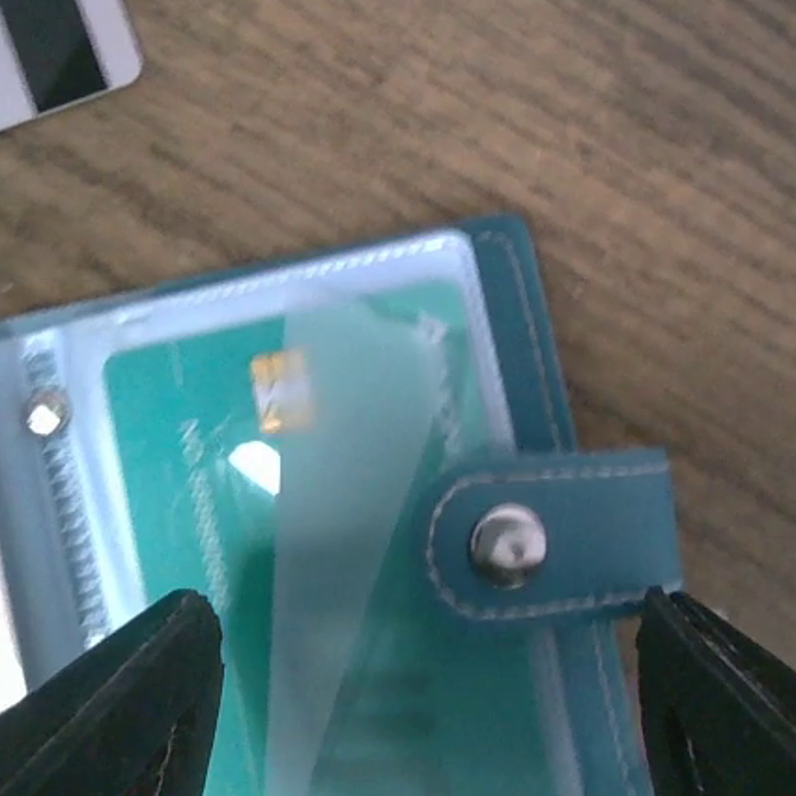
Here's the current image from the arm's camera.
Query: Estimate the camera's range to the snap strap.
Result: The snap strap sits 0.090 meters from the camera.
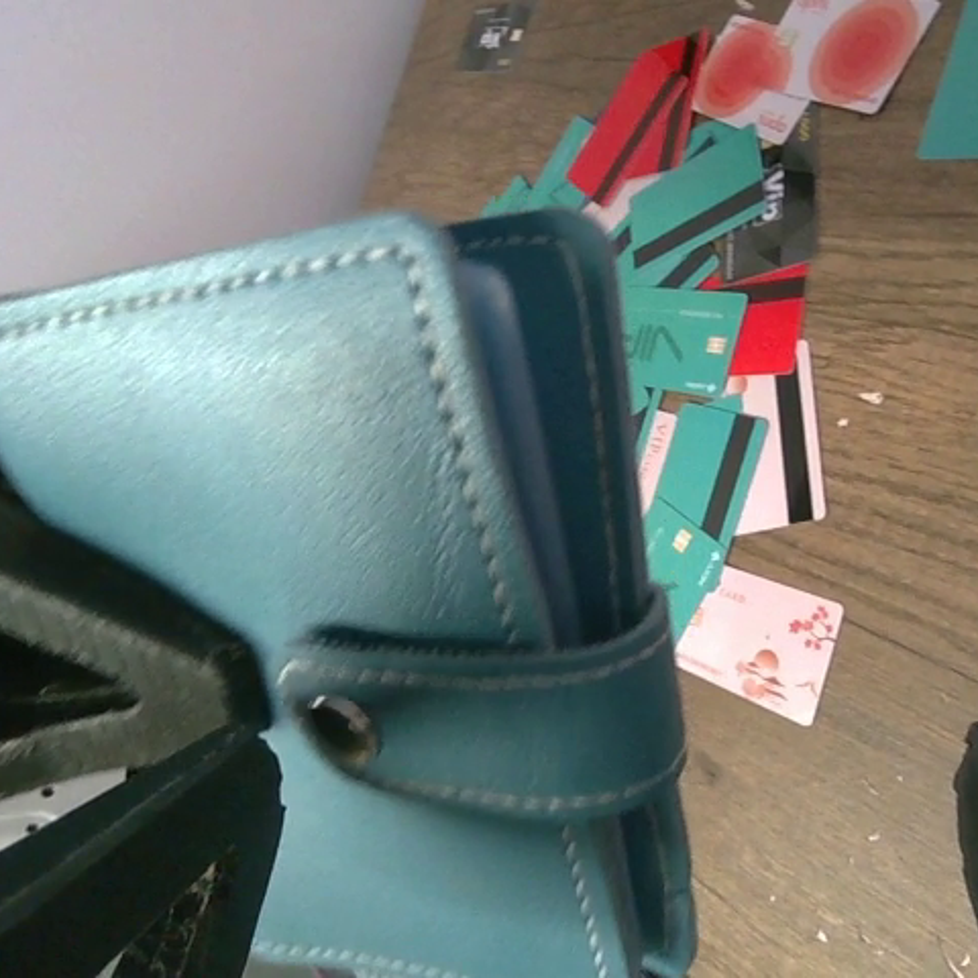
Query: Estimate the camera's range to the holder at (365, 510).
Result: The holder at (365, 510) sits 0.082 meters from the camera.
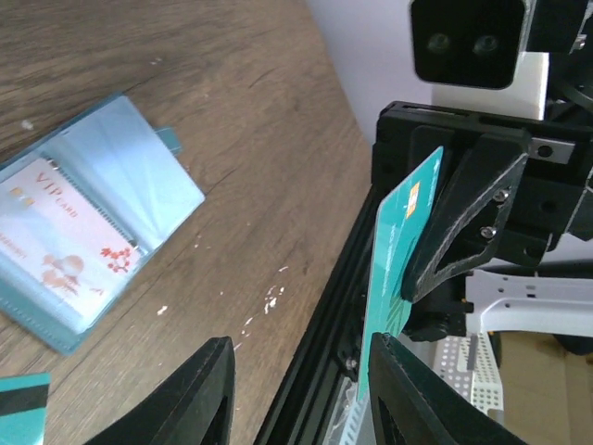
Query: Estimate the camera's range to the teal credit card at (401, 251).
Result: The teal credit card at (401, 251) sits 0.123 meters from the camera.
